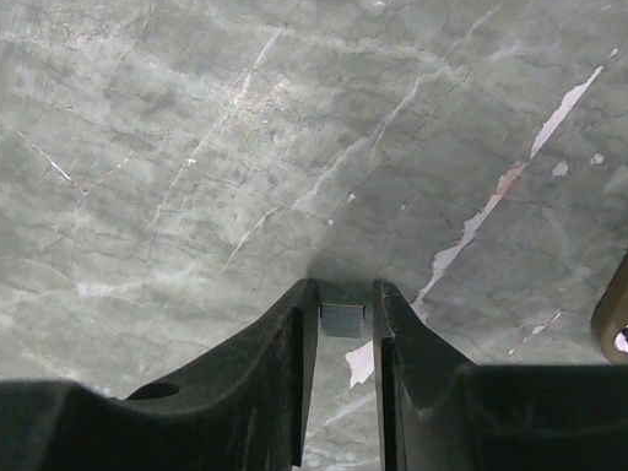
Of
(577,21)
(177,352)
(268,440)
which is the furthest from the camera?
(177,352)

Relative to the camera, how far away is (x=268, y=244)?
0.15m

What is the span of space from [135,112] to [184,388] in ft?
0.27

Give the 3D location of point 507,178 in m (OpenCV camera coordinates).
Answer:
(0.048, -0.014, 0.128)

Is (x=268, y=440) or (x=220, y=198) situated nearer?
(x=268, y=440)

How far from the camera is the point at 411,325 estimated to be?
0.346ft

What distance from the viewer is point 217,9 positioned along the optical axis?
119mm

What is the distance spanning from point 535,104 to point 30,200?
0.13 meters

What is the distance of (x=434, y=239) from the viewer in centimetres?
14.0

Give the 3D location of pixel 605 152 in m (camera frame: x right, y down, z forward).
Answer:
(0.070, -0.020, 0.121)

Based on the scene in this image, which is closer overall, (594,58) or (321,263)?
(594,58)

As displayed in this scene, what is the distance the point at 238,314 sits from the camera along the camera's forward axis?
0.532ft

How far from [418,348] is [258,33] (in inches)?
3.05

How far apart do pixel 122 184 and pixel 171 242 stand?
0.066 feet

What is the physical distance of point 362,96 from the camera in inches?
4.88

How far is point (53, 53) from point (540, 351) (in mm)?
152

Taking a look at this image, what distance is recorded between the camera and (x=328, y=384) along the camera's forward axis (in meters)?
0.17

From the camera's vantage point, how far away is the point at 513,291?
0.474 ft

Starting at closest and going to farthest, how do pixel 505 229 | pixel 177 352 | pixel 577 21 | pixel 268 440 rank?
1. pixel 268 440
2. pixel 577 21
3. pixel 505 229
4. pixel 177 352

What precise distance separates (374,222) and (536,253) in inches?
1.74

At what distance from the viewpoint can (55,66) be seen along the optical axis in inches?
5.19

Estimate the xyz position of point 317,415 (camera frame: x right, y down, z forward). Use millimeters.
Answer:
(1, 60, 179)

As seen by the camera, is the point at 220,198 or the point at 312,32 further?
the point at 220,198
